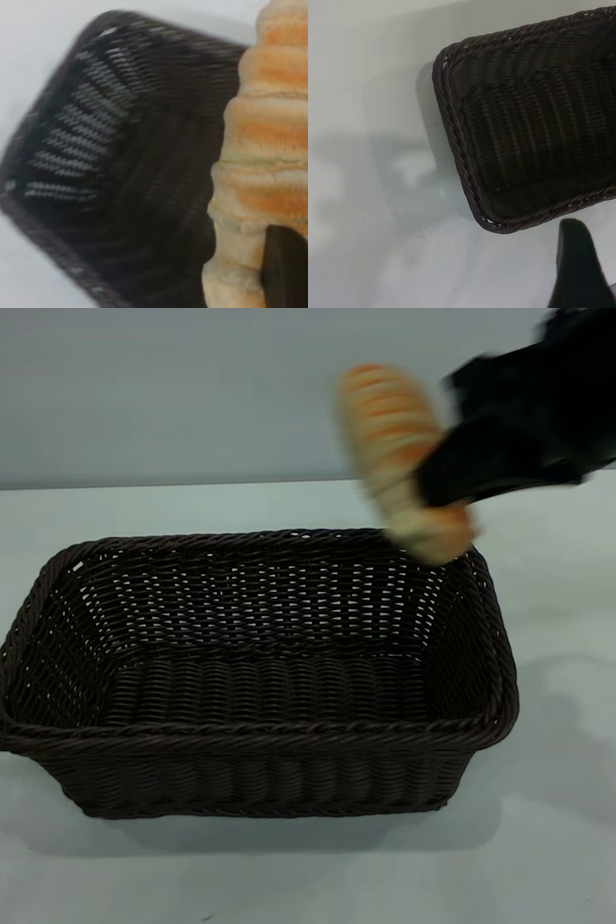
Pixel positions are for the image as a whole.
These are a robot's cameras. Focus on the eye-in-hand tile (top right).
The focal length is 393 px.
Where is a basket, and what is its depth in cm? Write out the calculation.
Pixel: (456, 134)
Edges: (546, 21), (594, 203)
Apparent size = sqrt((594 - 546)^2 + (203 - 21)^2) = 188 px
Actual size: about 19.7 cm
Depth = focal length * actual size / apparent size = 393 * 19.7 / 188 = 41.2 cm
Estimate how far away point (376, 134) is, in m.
0.46
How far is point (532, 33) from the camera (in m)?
0.40
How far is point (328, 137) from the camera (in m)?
0.45
